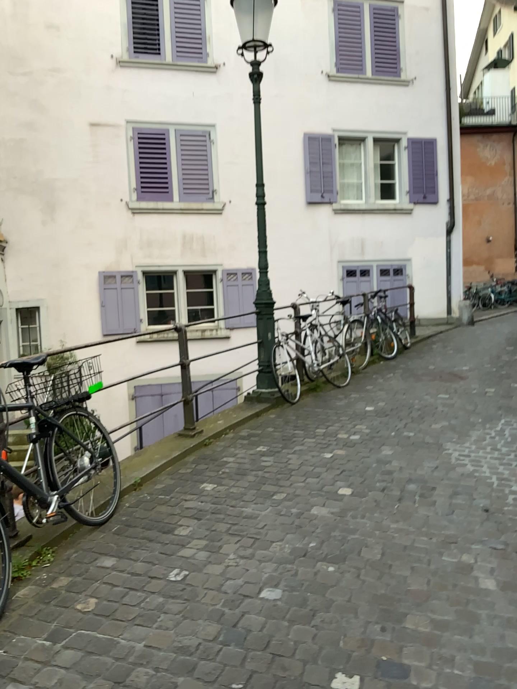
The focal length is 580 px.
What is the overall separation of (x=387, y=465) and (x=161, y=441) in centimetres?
190

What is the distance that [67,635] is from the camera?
2.29m

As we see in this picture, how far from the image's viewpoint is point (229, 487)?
12.4 ft

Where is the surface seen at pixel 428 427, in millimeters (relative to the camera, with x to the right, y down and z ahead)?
(1410, 715, 4828)

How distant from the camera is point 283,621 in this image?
2324mm

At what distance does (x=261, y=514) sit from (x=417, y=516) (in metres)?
0.88

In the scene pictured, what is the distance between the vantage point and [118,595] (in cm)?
255

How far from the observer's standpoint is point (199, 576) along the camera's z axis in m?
2.68

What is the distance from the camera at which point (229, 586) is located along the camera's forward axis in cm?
259

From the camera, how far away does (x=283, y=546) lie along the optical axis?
2951 millimetres

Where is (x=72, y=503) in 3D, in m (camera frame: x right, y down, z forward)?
(-1.11, 0.96, 3.44)

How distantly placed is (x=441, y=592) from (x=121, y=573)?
146 centimetres

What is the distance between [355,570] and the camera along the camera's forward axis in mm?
2695

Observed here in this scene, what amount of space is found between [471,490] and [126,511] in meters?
2.10

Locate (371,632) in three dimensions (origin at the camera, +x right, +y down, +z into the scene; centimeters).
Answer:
(44, 113, 224)

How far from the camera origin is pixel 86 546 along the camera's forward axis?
299 centimetres
